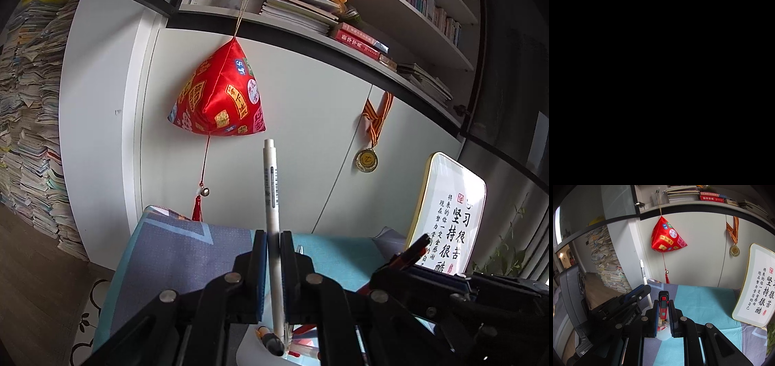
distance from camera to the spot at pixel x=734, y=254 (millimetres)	337
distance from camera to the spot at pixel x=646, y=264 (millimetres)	632
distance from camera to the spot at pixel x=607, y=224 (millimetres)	266
